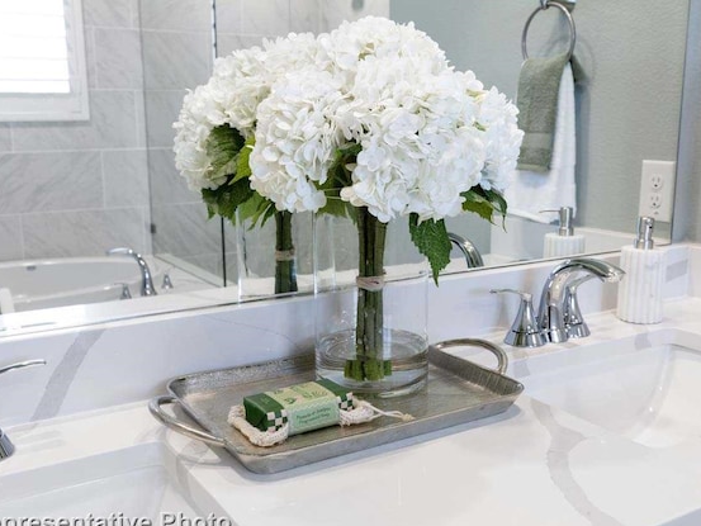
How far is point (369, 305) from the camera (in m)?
0.995
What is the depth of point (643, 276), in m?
1.359
